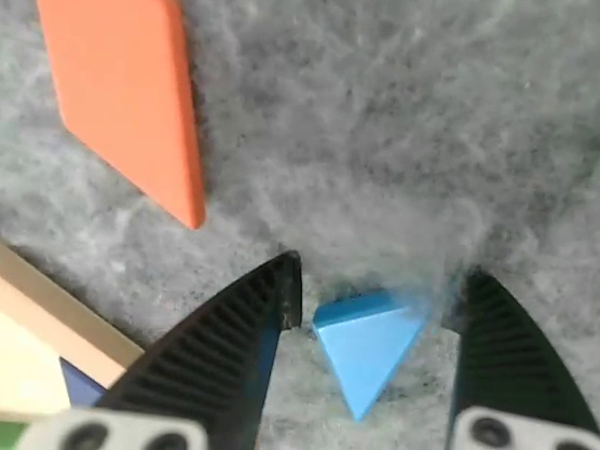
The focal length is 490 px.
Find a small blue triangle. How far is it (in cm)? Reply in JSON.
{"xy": [367, 338], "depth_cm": 11.9}
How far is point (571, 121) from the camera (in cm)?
10.3
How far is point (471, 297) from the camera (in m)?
0.108
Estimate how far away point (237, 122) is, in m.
0.108
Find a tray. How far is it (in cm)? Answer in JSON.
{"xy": [46, 309], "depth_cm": 12.1}
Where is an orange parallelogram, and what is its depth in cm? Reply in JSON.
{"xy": [119, 68], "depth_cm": 9.6}
